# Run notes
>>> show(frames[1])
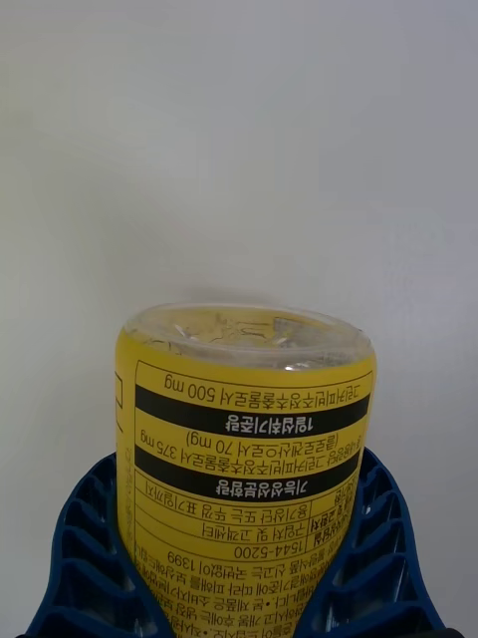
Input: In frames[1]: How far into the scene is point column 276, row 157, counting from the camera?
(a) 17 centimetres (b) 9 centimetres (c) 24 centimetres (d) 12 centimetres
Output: (a) 17 centimetres
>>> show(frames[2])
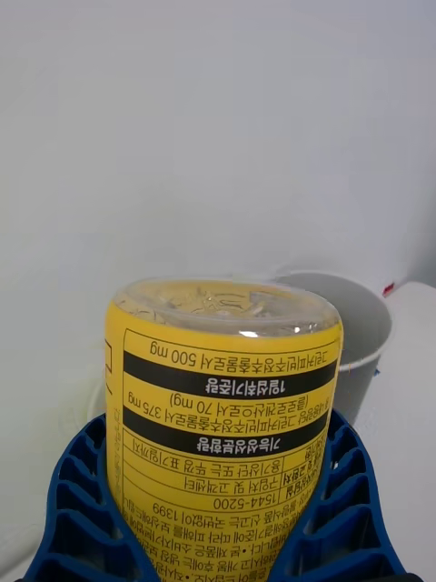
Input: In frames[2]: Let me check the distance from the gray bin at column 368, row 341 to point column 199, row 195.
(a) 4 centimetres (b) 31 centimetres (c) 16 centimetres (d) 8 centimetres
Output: (b) 31 centimetres
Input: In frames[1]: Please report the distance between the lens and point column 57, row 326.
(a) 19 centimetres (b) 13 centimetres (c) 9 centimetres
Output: (a) 19 centimetres
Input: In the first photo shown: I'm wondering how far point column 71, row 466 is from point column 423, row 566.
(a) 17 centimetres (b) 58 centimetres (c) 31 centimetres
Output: (a) 17 centimetres
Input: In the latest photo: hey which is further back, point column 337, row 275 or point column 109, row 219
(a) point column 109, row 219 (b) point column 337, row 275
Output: (b) point column 337, row 275
